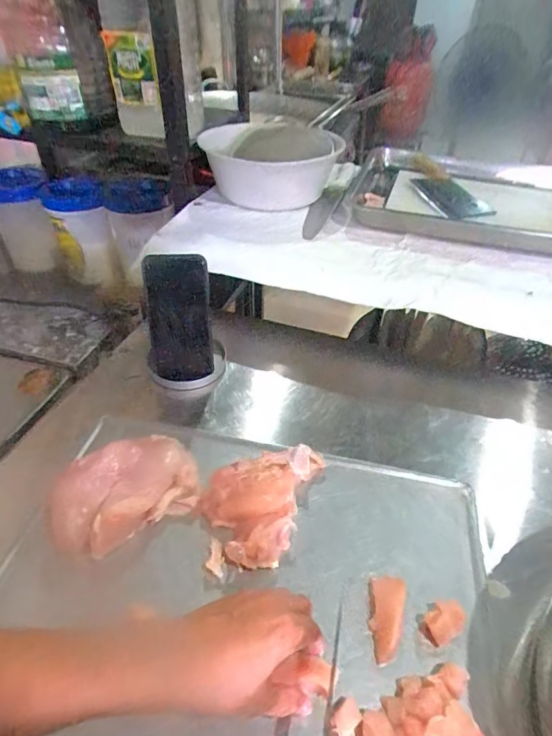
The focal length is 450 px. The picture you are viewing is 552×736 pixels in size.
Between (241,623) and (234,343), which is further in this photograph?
(234,343)

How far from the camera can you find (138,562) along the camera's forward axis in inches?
16.96

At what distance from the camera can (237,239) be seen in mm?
779

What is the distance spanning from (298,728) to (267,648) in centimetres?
8.3

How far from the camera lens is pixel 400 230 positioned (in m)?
0.783

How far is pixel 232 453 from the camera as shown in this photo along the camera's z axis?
53.2 cm

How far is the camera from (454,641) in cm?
38.7

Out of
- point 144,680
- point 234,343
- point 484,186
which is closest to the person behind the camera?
point 144,680

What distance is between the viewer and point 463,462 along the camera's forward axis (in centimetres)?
53.4

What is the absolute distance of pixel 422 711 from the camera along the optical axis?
0.334 meters

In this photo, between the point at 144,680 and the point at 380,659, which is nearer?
the point at 144,680

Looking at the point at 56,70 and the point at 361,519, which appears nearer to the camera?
the point at 361,519

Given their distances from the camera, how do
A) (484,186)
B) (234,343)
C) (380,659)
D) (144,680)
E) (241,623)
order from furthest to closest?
1. (484,186)
2. (234,343)
3. (380,659)
4. (241,623)
5. (144,680)

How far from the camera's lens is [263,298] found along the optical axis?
0.674 metres

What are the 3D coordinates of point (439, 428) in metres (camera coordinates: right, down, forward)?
(0.210, 0.078, 0.577)

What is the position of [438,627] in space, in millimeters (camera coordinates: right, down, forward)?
(140, 223, 386)

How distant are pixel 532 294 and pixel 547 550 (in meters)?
0.350

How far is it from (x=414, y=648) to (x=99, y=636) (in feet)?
0.848

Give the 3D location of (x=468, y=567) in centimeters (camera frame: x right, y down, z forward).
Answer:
(18.8, 19.4, 43.6)

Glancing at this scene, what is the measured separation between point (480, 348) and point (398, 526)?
0.313 m

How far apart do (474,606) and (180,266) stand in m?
0.497

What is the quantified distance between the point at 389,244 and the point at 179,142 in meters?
0.417

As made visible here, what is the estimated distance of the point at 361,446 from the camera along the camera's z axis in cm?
55.5
